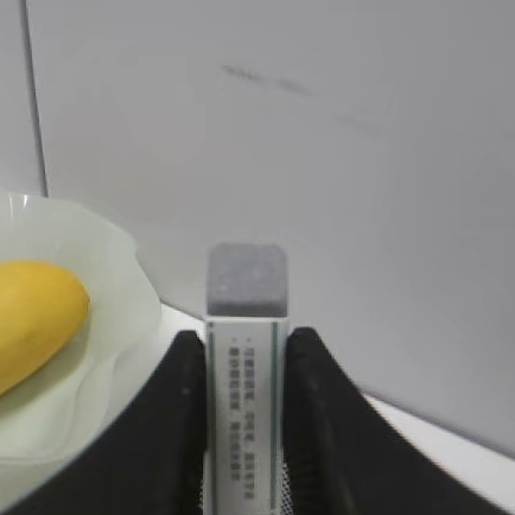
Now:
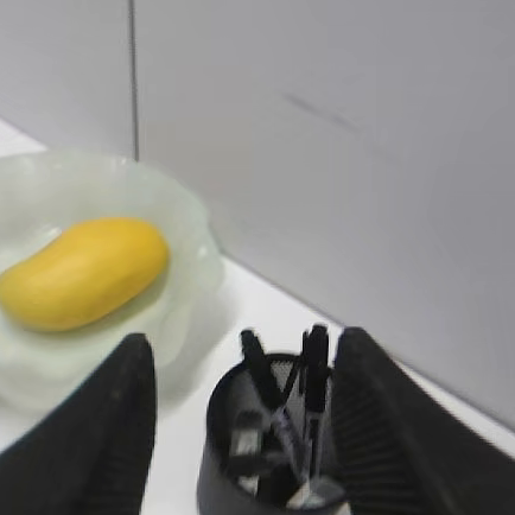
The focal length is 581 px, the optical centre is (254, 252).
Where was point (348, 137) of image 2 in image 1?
[308, 107]
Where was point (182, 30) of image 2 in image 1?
[79, 5]
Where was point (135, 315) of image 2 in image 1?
[47, 390]
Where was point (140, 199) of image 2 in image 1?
[49, 242]
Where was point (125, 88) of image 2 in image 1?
[18, 103]
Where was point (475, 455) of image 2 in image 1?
on the gripper
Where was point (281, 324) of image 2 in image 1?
hidden
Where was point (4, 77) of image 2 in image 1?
out of view
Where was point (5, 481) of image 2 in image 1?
on the gripper
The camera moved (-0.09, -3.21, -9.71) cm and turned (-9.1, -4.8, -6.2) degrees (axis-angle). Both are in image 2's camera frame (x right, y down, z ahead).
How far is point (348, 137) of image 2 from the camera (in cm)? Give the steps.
Same point in image 1: (308, 107)
Lens distortion: small
Without the rotation = (308, 107) rotated by (9.1, 4.8, 6.2) degrees = (384, 12)
Disparity in y = 12 - 137 = -125 px
Pixels from centre = 12 - 252 = -240 px
Depth = (focal length * move down - pixels from centre * move ahead) / disparity = (581 * (-3.21) - (-240) * (-9.71)) / (-125) = (-1865.01 - 2330.4) / (-125) = -4195.41 / (-125) = 33.6 cm
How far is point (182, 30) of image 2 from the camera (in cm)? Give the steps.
Same point in image 1: (79, 5)
Lens distortion: small
Without the rotation = (79, 5) rotated by (9.1, 4.8, 6.2) degrees = (152, -123)
Disparity in y = -123 - 30 = -153 px
Pixels from centre = -123 - 252 = -375 px
Depth = (focal length * move down - pixels from centre * move ahead) / disparity = (581 * (-3.21) - (-375) * (-9.71)) / (-153) = (-1865.01 - 3641.25) / (-153) = -5506.26 / (-153) = 36.0 cm
